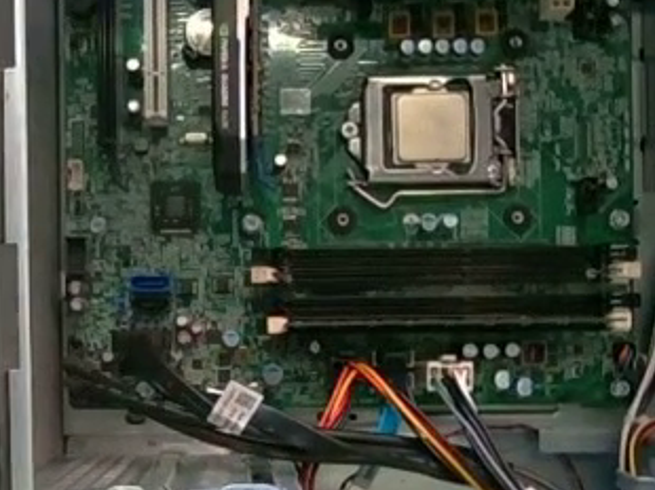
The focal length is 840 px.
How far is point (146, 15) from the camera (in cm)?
34.7
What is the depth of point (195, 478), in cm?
28.4
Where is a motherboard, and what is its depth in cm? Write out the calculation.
Position in the image: (349, 66)
Edges: (64, 132), (632, 132)
Size in the image = 632 − 64 = 568 px
Physical size ≈ 24.3 cm
Distance from the camera = focal length × physical size ÷ size in the image = 840 × 24.3 ÷ 568 = 35.9 cm
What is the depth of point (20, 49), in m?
0.21
